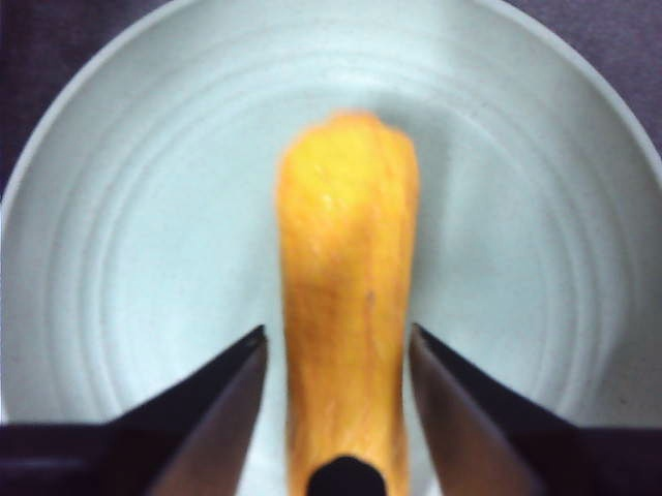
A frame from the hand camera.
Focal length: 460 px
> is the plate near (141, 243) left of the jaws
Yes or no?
Yes.
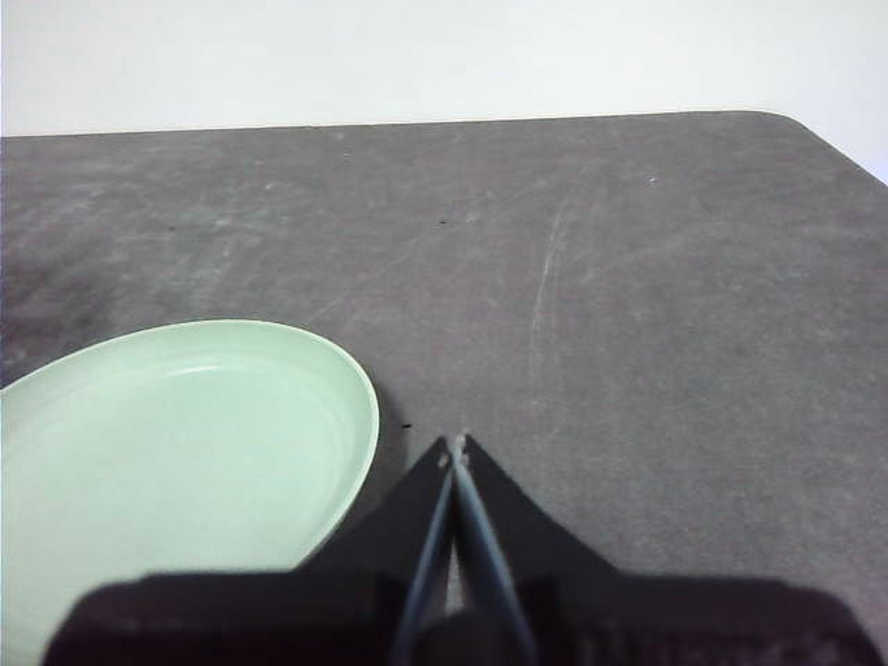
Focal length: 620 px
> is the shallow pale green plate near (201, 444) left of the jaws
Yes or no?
Yes.
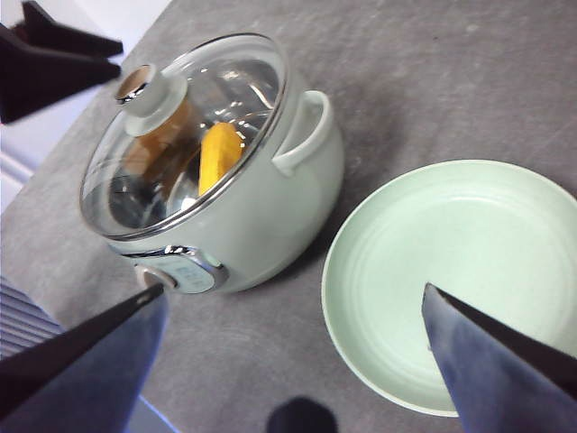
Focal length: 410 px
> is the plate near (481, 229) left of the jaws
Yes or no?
No.
